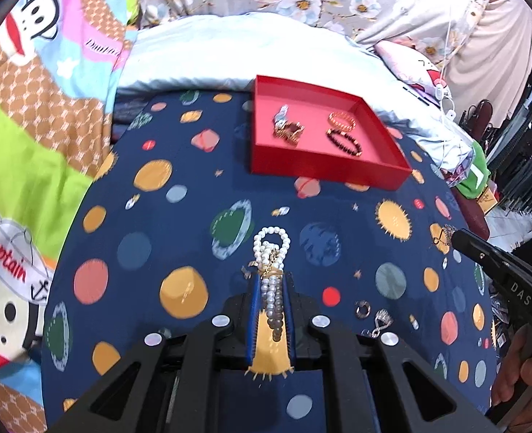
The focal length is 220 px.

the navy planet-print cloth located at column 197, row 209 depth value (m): 0.24
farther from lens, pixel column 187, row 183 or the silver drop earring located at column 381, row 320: pixel column 187, row 183
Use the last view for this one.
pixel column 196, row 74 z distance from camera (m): 0.37
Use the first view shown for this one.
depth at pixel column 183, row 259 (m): 0.21
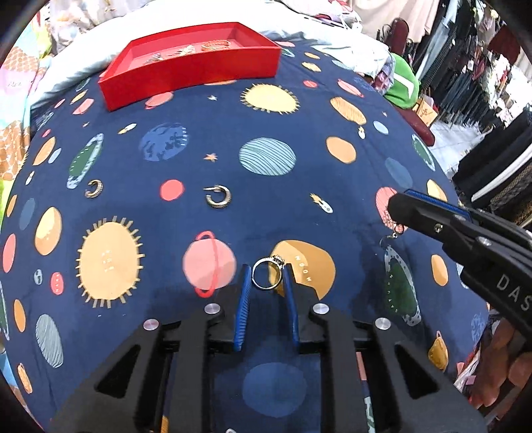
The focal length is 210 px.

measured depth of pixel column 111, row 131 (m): 0.17
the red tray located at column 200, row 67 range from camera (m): 0.19
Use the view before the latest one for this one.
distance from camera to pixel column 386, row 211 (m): 0.29
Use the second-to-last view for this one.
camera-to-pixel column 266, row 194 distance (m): 0.27
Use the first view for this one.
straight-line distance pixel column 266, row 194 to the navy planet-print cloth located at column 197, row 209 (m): 0.08
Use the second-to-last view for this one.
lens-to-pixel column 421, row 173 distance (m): 0.38
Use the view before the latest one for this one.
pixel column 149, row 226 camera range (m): 0.22
